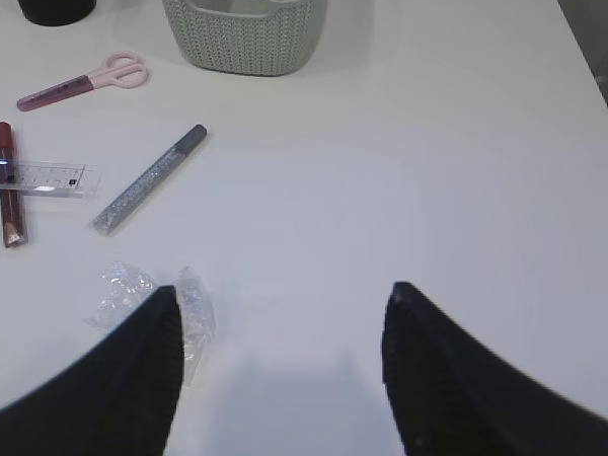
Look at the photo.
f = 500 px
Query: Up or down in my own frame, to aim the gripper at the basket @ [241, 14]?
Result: Up
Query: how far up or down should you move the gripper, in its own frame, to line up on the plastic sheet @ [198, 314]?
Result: Down 5.7 inches
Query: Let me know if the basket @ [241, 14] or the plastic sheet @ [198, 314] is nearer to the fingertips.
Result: The plastic sheet
